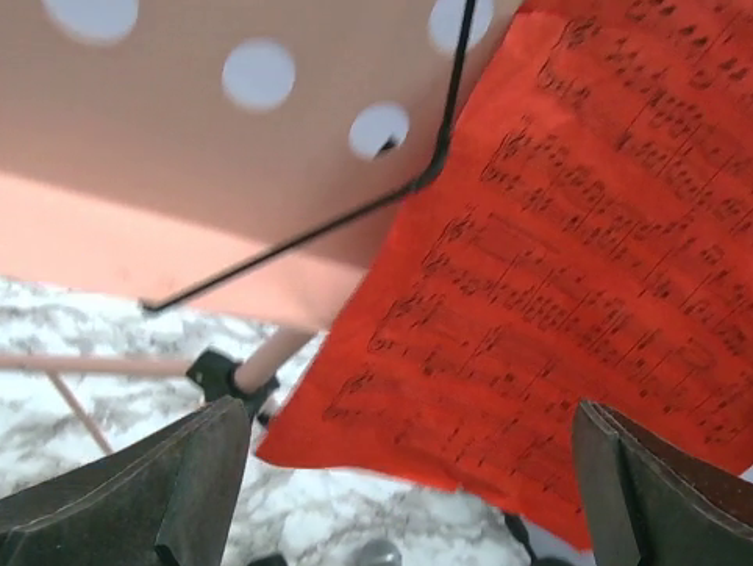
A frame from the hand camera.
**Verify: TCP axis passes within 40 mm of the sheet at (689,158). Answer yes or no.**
no

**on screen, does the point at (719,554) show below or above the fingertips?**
below

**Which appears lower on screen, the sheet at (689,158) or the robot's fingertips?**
the robot's fingertips

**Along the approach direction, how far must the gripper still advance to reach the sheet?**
104 mm

